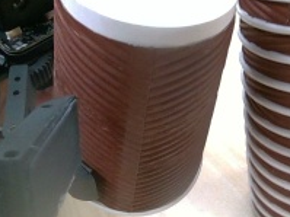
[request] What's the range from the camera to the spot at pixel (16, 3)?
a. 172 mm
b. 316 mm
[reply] a
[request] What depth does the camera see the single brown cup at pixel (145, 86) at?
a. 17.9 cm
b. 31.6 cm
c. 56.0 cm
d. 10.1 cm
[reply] d
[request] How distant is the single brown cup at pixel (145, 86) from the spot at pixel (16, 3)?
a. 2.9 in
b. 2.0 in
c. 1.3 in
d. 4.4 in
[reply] d
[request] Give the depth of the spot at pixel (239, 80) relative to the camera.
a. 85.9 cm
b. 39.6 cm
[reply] b
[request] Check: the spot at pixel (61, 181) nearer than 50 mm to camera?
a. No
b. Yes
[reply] a
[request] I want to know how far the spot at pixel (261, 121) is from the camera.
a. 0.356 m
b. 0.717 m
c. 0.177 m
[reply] c
